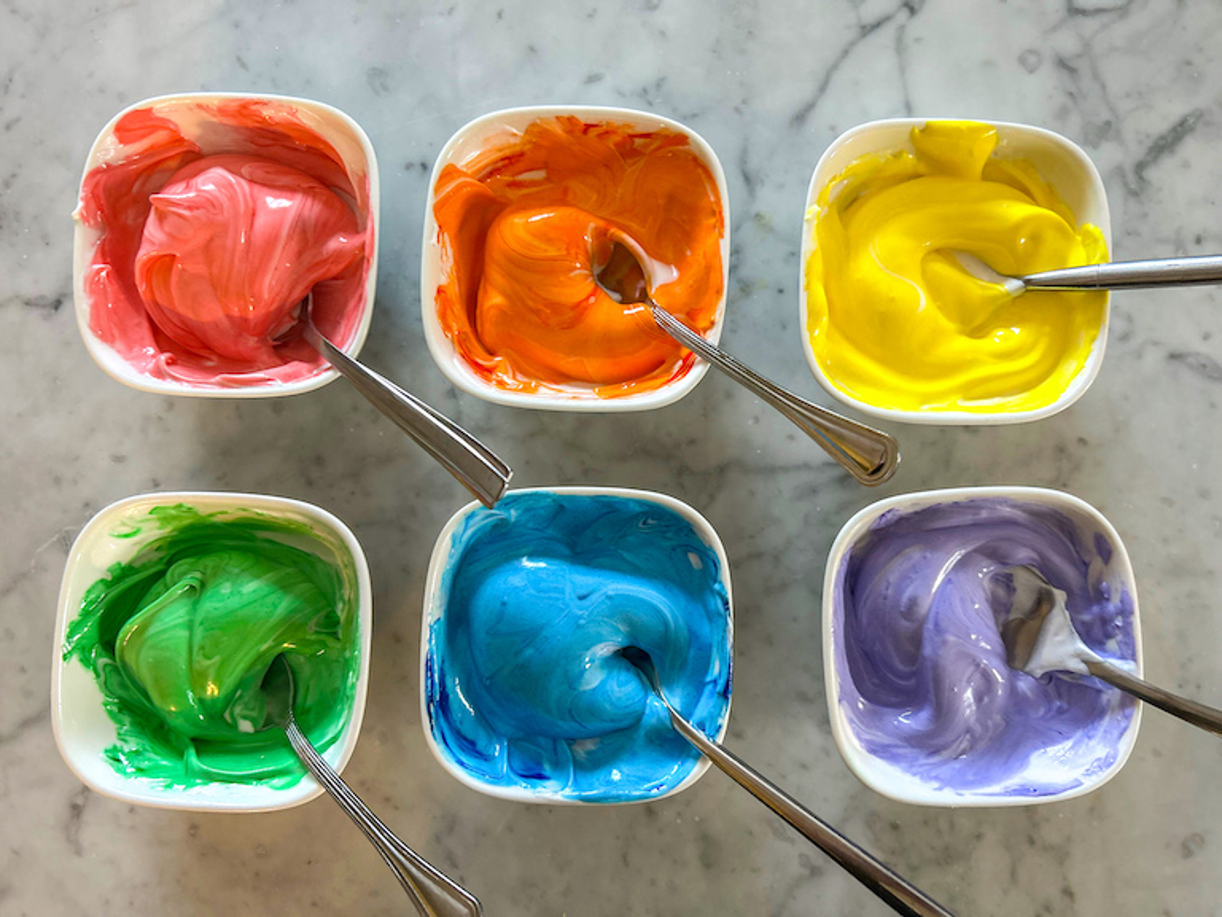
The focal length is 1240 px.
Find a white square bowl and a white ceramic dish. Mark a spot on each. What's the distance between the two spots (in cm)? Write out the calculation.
White square bowl: pixel (83, 686), depth ≈ 38.2 cm
White ceramic dish: pixel (832, 640), depth ≈ 37.5 cm
Gap across the image ≈ 23.1 cm
Depth gap = 38.2 - 37.5 = 0.7 cm
Total distance = √(gap across the image² + depth gap²) = √(23.1² + 0.7²) = 23.1 cm
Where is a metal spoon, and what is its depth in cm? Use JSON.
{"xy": [796, 809], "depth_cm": 33.4}
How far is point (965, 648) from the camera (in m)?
0.388
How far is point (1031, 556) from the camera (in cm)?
39.3
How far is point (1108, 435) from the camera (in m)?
0.415
